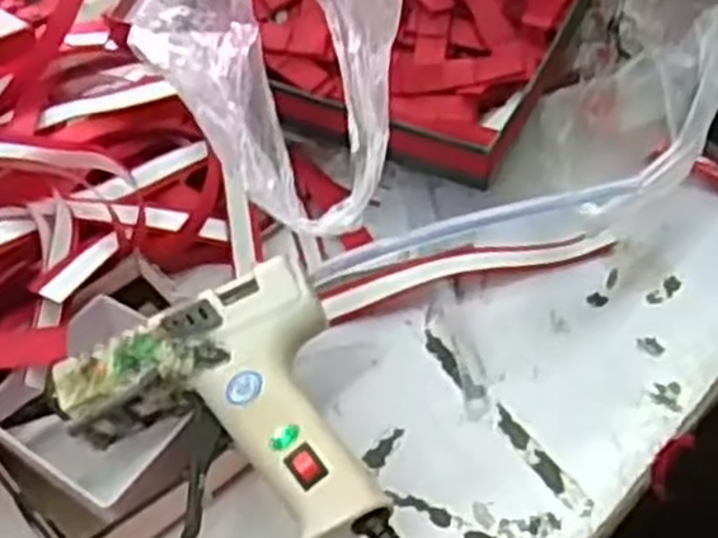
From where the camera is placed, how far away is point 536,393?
1.459ft

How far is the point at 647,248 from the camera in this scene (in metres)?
0.494

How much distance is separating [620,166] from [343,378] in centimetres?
16.8

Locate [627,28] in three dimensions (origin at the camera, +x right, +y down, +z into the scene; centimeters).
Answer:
(13.9, -12.5, 51.7)

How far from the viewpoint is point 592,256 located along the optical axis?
0.490 metres

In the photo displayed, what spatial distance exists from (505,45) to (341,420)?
21.2 centimetres

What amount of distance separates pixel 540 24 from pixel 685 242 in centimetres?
13.2

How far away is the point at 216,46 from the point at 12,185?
12.2cm

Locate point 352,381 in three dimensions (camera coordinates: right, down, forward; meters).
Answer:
(-0.003, 0.050, 0.449)

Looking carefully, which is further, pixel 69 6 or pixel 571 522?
pixel 69 6

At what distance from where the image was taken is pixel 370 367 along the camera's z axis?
453mm

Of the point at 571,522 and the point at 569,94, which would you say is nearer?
the point at 571,522

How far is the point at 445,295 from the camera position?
47.2 cm

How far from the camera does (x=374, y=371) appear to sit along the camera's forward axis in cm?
45.3

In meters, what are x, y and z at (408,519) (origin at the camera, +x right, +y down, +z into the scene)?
(0.020, 0.101, 0.409)

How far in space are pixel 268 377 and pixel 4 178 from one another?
0.185m

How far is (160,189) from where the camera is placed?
0.483m

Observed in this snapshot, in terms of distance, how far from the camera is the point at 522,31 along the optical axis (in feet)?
1.675

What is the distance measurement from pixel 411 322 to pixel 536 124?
0.119m

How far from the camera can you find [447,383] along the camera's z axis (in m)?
0.448
